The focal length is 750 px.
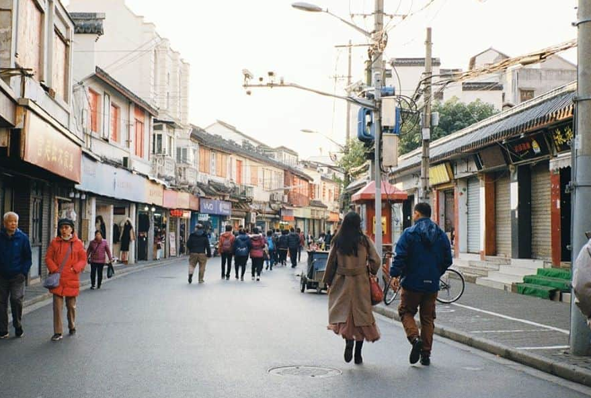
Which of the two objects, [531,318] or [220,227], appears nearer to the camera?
[531,318]

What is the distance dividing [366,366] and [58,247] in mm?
5024

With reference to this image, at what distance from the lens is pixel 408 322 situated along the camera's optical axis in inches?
354

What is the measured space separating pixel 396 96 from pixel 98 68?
13.0m

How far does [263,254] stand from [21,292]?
14137 mm

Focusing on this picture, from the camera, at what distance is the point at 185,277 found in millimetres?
24443

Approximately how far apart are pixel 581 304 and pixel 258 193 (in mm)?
62691

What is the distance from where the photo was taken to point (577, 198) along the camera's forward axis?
885cm

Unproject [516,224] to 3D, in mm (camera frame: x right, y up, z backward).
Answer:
(6131, -719, -20821)

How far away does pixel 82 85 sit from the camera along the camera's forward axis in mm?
26799

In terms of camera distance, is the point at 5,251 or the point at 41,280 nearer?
the point at 5,251

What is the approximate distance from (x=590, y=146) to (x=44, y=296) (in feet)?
41.5

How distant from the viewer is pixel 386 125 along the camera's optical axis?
19.0 m

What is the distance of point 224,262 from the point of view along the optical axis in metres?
24.4

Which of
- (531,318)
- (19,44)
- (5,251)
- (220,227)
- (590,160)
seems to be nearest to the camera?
(590,160)

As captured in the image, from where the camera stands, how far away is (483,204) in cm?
2348

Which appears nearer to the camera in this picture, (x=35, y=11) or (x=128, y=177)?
(x=35, y=11)

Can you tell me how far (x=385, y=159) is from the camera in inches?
744

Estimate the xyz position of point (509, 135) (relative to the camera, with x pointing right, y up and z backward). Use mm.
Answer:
(5572, 1652, -19426)

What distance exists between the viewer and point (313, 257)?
19511 millimetres

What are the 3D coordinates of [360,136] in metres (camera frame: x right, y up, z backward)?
(1.77, 1.69, -20.22)

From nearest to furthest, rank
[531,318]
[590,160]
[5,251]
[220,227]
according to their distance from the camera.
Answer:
1. [590,160]
2. [5,251]
3. [531,318]
4. [220,227]

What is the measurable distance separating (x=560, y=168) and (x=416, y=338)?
422 inches
